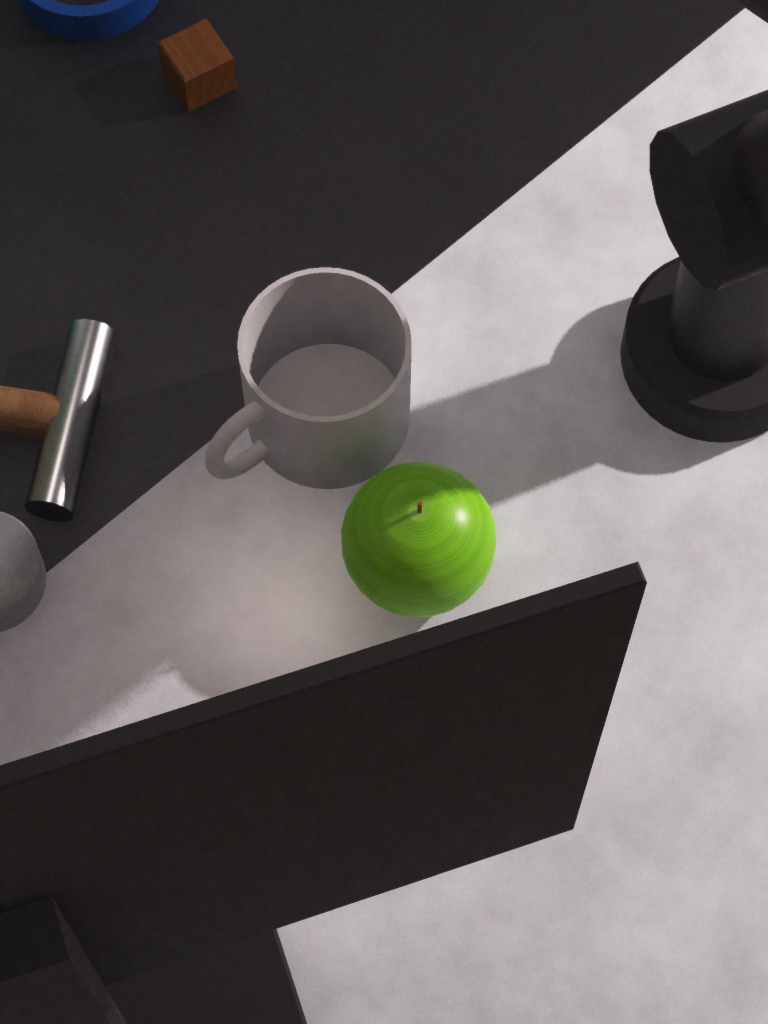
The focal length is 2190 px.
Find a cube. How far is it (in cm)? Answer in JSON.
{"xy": [197, 64], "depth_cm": 125.9}
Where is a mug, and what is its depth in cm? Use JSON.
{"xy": [322, 371], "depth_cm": 121.3}
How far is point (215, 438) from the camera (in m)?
1.126
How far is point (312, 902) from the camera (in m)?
0.968
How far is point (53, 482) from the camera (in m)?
1.161
